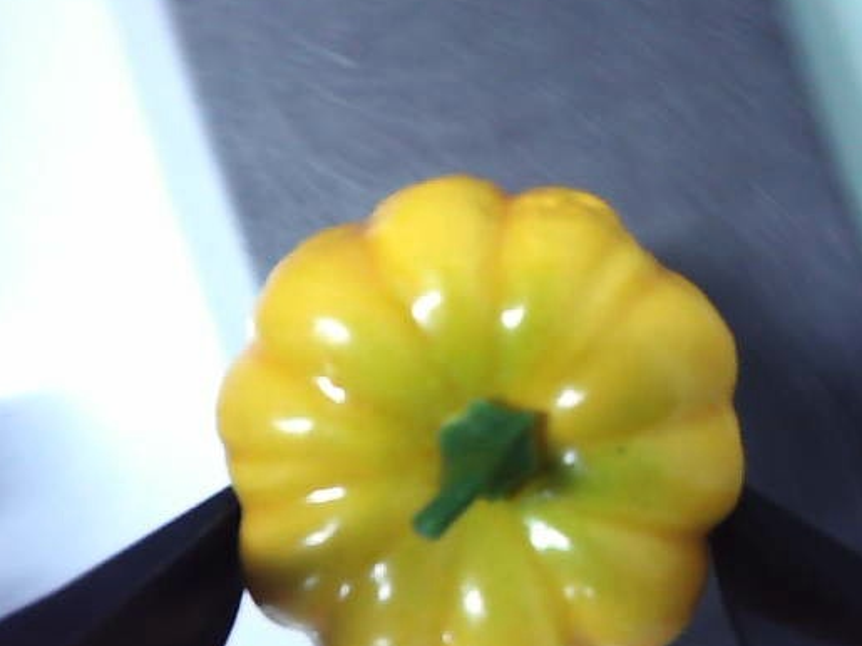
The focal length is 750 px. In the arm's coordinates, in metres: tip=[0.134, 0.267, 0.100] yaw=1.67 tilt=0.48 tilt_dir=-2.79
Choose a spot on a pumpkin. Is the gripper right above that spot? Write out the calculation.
Pumpkin: pixel (486, 440)
Spot straight below the gripper: (486, 501)
Gap right in the picture ≈ 0.003 m
Gap up in the picture ≈ 0.012 m
Picture right, in the arm's axes = (cos(yaw), sin(yaw)) = (cos(1.67), sin(1.67)) = (-0.099, 0.995)
Picture up, in the arm's axes = (-sin(yaw), cos(yaw)) = (-0.995, -0.099)
Move = gap right · picture right + gap up · picture up = 0.003 · (-0.099, 0.995) + 0.012 · (-0.995, -0.099) = (-0.012, 0.002) m
New position = tip + move = (0.134, 0.267) + (-0.012, 0.002) = (0.122, 0.269) m
Distance to move = √((-0.012)² + 0.002²) = 0.012 m
Lined up (within 0.02 m)? 0.012 < 0.02, so yes
